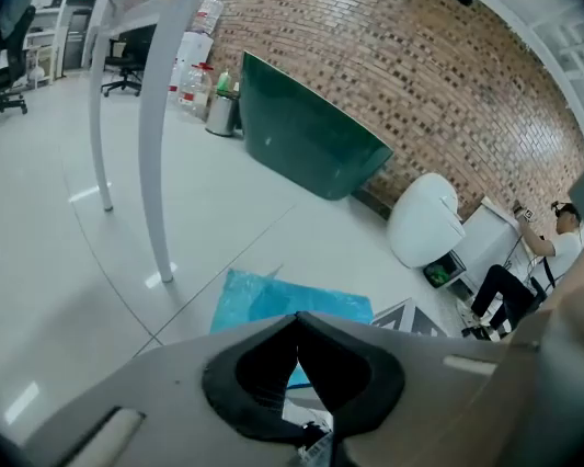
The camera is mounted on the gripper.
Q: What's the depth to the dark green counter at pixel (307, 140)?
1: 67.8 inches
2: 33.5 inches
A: 2: 33.5 inches
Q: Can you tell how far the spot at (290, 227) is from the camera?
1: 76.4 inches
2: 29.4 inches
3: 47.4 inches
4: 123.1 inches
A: 2: 29.4 inches
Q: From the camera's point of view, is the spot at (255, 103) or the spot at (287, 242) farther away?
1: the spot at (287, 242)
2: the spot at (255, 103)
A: 2: the spot at (255, 103)
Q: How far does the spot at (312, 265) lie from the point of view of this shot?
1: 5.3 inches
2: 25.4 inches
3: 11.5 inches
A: 2: 25.4 inches
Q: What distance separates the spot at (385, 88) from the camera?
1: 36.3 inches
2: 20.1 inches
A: 1: 36.3 inches
